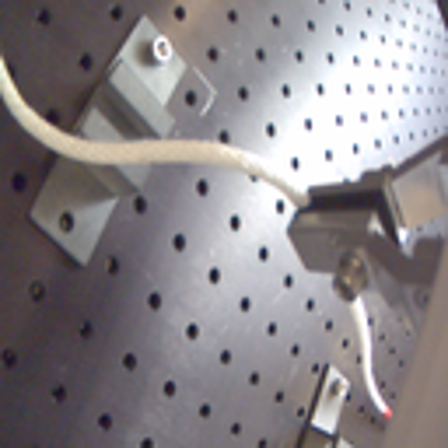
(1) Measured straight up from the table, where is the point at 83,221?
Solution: 0.0 inches
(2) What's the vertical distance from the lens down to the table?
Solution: 6.1 inches
